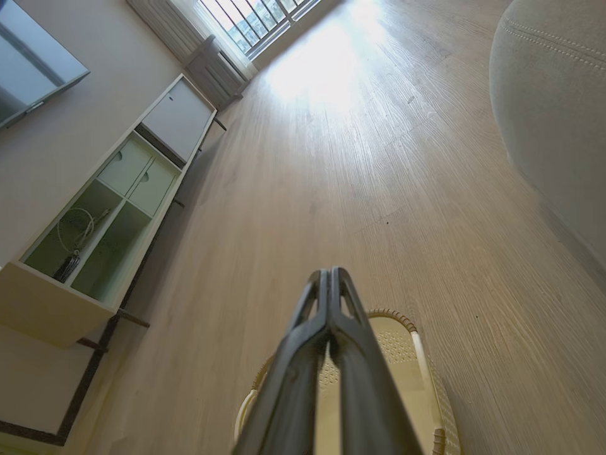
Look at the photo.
Question: i need the depth for the low TV cabinet located at (106, 215)
In feet, please. Write 'null' for anything that's not in the picture.
Answer: 4.9 feet

